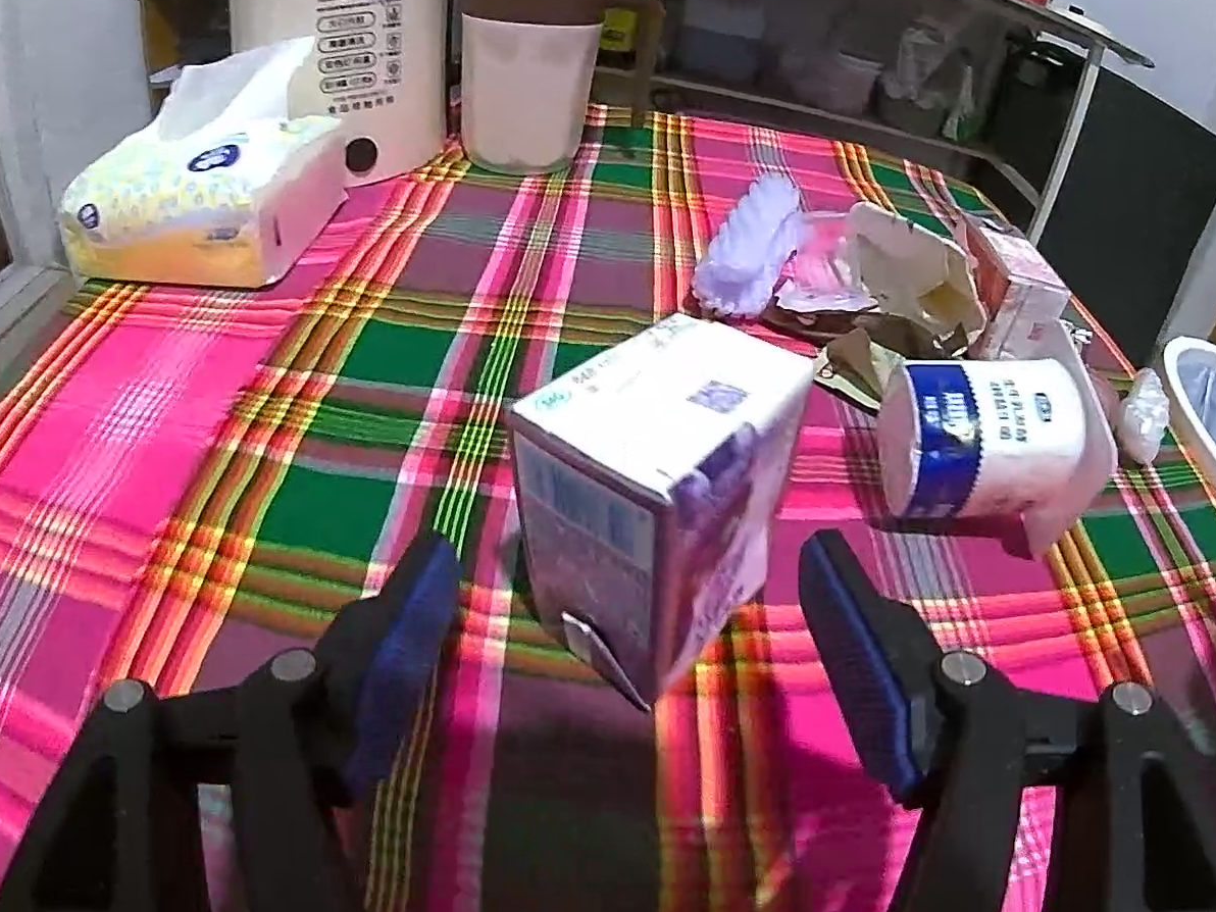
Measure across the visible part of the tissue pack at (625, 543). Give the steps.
Real size ≈ 8.1 cm
Endpoints: (596, 668), (680, 314)
Size in the image = √((680 − 596)² + (668 − 314)²) = 364 px
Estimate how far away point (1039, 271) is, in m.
0.24
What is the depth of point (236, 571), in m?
0.14
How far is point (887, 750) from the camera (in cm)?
6.6
